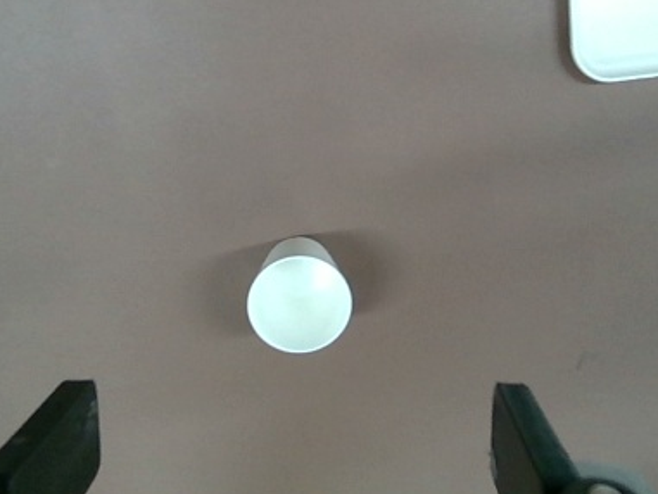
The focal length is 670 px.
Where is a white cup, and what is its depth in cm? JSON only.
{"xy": [299, 297], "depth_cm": 49.7}
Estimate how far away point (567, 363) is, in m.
0.613
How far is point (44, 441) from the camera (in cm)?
12.4
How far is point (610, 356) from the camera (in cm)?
61.4
